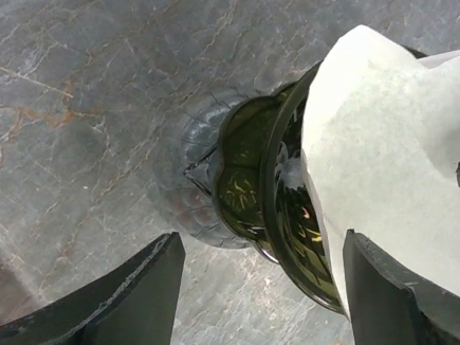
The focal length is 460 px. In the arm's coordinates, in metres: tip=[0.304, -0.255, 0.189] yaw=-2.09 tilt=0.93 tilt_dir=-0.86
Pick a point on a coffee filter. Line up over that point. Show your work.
Coffee filter: at (404, 163)
Spot straight below the gripper: (158, 208)
Error right in the picture ≈ 0.047 m
Error up in the picture ≈ 0.025 m
Picture right, in the arm's axes = (cos(yaw), sin(yaw)) = (cos(-2.09), sin(-2.09)) = (-0.496, -0.868)
Picture up, in the arm's axes = (-sin(yaw), cos(yaw)) = (0.868, -0.496)
Move = error right × picture right + error up × picture up = 0.047 × (-0.496, -0.868) + 0.025 × (0.868, -0.496) = (-0.002, -0.053) m
Goal = tip + move = (0.304, -0.255) + (-0.002, -0.053) = (0.302, -0.308) m
Distance to move = √((-0.002)² + (-0.053)²) = 0.053 m
Already lined up (within 0.02 m)? 0.053 ≥ 0.02, so no
